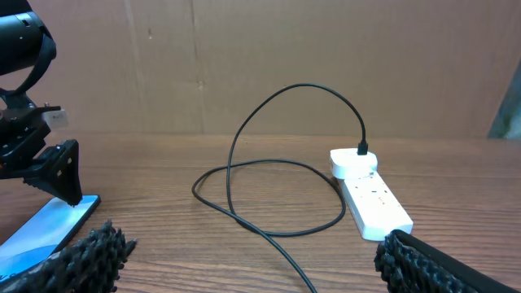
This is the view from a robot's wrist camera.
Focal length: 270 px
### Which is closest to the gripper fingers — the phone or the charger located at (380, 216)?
The charger.

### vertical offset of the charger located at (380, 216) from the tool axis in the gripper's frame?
Down 15.3 cm.

